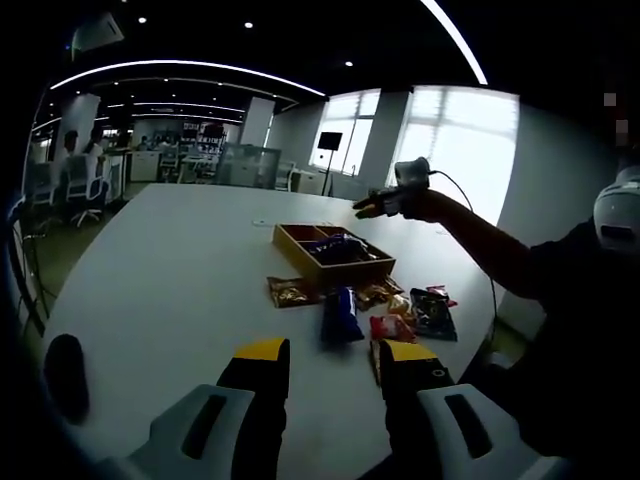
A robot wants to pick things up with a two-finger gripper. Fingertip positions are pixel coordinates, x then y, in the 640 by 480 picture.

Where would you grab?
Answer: [[314, 317], [359, 322]]

